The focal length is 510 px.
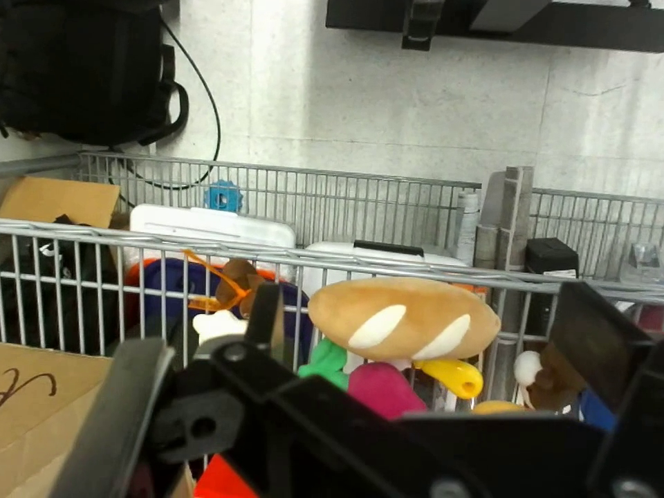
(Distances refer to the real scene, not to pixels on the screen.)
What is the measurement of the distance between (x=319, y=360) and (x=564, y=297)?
0.938 ft

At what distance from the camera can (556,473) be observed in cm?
8.3

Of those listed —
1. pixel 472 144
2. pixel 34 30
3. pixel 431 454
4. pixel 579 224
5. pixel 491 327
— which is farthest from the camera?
pixel 472 144

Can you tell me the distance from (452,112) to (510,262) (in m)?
0.35

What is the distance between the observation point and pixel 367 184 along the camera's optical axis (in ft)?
3.38

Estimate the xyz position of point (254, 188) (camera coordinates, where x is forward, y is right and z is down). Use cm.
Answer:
(108.4, -16.7, -13.0)

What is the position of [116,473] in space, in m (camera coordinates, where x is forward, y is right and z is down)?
(0.080, -0.034, 0.035)

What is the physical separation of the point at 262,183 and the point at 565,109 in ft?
2.11

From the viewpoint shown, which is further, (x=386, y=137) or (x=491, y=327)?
(x=386, y=137)

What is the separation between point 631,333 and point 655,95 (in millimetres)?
1089

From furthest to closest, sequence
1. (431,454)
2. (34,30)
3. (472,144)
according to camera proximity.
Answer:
1. (472,144)
2. (34,30)
3. (431,454)

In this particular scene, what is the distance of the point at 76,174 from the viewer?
1087mm

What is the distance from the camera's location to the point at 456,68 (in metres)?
1.04

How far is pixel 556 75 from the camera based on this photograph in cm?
101.9

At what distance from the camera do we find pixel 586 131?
3.398 feet

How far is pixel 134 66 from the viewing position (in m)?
0.99

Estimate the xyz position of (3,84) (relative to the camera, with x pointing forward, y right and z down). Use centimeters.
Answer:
(76.5, -49.5, -24.8)

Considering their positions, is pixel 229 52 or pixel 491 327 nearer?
pixel 491 327

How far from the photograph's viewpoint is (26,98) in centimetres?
79.2

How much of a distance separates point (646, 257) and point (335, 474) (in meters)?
1.03

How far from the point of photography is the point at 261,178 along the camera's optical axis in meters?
1.09

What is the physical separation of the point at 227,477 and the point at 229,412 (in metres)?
0.31

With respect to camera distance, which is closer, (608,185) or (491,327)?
(491,327)
